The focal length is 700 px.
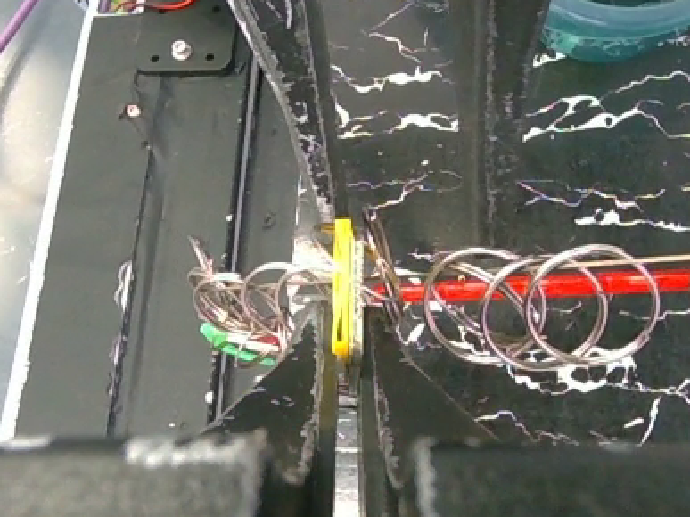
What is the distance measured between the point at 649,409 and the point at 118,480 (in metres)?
0.407

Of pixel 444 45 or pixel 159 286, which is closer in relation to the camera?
pixel 159 286

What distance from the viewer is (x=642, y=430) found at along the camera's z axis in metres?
0.388

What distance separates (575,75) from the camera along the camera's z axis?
0.456 meters

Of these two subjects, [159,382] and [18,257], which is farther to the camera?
[18,257]

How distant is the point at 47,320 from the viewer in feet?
1.458

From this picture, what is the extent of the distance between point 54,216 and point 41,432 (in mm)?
139

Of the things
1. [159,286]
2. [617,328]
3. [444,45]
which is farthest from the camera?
[444,45]

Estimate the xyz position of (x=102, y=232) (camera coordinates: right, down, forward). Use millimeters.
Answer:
(-158, -17, 458)

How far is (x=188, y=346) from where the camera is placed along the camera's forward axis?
1.413ft

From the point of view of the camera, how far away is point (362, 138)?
0.461m

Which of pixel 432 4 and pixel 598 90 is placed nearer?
pixel 598 90

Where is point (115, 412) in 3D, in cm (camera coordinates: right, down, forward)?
(-13.8, 9.2, 42.3)

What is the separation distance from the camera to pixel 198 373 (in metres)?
0.425

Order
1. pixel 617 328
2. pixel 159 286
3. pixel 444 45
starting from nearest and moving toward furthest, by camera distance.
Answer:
pixel 617 328 → pixel 159 286 → pixel 444 45

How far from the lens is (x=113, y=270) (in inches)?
17.69

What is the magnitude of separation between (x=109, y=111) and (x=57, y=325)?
5.94 inches

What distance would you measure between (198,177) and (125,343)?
0.381ft

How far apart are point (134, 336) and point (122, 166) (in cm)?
11.7

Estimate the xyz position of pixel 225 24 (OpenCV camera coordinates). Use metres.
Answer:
(-0.084, -0.166, 0.487)

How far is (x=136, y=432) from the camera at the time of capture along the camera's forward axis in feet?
1.374

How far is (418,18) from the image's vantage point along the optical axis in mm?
483

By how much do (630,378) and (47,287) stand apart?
361 mm
